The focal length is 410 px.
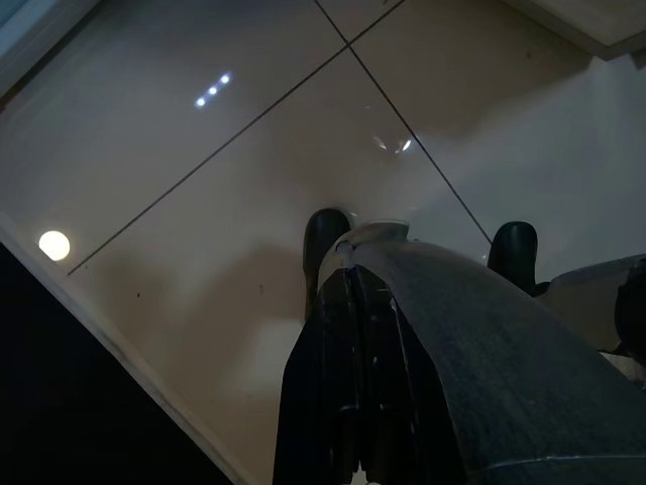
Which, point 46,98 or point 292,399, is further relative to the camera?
point 46,98

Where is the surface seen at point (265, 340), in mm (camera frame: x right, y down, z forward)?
(-92, 145, 615)

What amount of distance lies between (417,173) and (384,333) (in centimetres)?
55.2

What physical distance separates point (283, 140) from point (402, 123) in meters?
0.17

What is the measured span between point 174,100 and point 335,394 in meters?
0.59

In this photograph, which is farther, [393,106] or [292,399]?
[393,106]

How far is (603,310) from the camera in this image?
1.155 feet

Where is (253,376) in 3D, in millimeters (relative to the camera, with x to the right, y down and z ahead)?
(-111, 199, 617)

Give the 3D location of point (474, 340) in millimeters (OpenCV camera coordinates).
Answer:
(30, 20, 85)

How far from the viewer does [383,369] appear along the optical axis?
0.07 m

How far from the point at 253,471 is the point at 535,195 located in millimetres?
594

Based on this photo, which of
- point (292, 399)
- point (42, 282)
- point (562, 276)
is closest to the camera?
point (292, 399)

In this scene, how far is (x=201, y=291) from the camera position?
60.3 cm

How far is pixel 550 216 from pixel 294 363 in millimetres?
648

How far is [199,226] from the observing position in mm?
596

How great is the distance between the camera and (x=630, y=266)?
34.6 centimetres

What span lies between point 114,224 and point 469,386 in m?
0.61

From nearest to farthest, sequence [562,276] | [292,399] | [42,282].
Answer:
[292,399]
[562,276]
[42,282]

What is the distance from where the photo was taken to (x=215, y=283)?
23.78 inches

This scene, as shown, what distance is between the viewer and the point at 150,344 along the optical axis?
0.60 m

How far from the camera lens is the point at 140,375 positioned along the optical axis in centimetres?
60.2

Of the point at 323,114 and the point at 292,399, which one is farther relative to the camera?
the point at 323,114

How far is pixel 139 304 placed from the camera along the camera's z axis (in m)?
0.60
